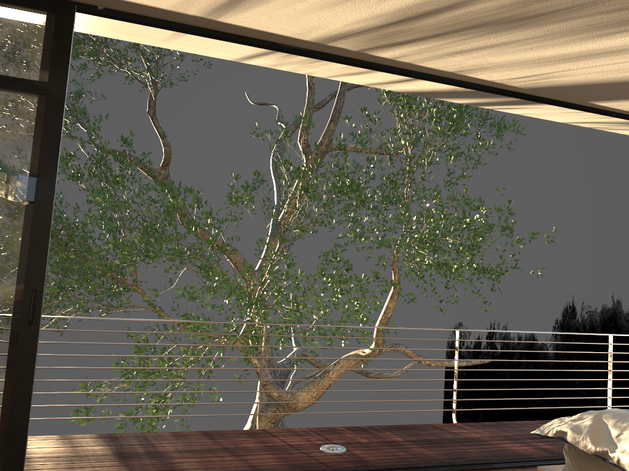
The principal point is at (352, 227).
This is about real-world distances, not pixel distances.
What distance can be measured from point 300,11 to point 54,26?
130 centimetres

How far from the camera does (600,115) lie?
4184mm

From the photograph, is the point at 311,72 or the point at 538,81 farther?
the point at 311,72

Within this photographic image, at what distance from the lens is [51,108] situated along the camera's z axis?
9.03 ft

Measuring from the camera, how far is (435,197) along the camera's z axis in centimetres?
720

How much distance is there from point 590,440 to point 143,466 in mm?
2395

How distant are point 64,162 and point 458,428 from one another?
708cm

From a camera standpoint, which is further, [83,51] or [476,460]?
[83,51]

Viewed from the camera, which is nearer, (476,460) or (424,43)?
(424,43)

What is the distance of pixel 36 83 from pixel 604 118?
3.91 metres

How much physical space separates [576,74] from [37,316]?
3.14 meters

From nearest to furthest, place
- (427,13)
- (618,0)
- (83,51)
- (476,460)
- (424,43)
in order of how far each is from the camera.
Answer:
(618,0)
(427,13)
(424,43)
(476,460)
(83,51)

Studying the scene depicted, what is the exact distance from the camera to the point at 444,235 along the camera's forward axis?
300 inches

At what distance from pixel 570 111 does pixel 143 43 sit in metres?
3.13

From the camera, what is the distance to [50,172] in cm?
273

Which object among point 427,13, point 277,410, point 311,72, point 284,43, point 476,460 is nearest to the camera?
point 427,13

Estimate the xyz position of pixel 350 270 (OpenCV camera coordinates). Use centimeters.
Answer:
(-3, 65, 809)

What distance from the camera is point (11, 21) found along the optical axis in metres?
2.73

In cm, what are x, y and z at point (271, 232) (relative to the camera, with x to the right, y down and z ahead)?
(-187, 12, 1249)

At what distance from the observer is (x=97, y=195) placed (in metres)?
6.97

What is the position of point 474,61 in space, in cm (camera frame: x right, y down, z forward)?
(69, -94, 306)

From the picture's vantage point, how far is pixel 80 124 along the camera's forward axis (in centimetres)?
1114

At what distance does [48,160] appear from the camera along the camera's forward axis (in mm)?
2733
